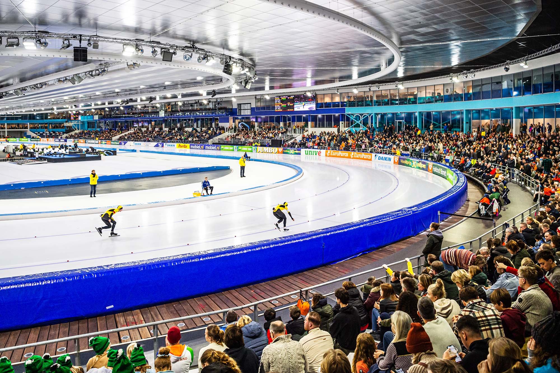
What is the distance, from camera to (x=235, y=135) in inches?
2229

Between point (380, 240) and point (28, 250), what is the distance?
899 centimetres

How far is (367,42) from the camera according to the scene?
18609 millimetres

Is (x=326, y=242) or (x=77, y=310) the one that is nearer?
(x=77, y=310)

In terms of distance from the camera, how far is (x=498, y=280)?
4879 mm

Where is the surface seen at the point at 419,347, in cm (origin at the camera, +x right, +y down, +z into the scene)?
(107, 124, 316)

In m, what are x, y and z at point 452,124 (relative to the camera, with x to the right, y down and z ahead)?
(15.63, -5.59, 37.22)

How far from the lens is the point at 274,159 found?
129ft

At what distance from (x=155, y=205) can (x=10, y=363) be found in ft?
42.7

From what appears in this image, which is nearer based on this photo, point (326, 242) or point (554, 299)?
point (554, 299)

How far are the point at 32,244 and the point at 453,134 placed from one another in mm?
32150

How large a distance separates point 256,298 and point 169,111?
6521 centimetres

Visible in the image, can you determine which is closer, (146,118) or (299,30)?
(299,30)

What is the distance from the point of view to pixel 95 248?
10.6 m

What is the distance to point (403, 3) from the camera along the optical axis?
42.7 feet

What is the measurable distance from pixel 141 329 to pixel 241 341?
3.33 metres

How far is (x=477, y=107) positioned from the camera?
32.8 metres

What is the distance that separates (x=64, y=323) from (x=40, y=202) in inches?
470

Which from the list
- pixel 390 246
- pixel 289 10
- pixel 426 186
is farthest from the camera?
pixel 426 186

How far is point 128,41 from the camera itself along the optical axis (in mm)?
16625

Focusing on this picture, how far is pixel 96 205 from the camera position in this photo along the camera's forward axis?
1608cm

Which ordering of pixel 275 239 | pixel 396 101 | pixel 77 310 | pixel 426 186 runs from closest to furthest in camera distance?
1. pixel 77 310
2. pixel 275 239
3. pixel 426 186
4. pixel 396 101

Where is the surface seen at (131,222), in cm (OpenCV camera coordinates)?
(-488, 118, 1351)
